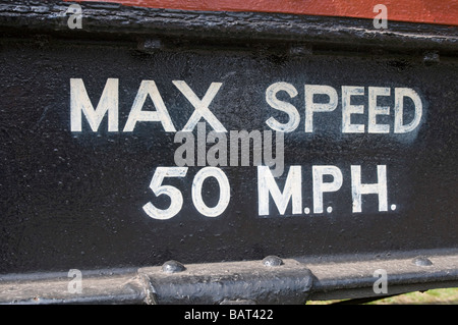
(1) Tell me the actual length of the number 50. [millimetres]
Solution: 132 millimetres
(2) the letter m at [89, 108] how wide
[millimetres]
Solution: 69 millimetres
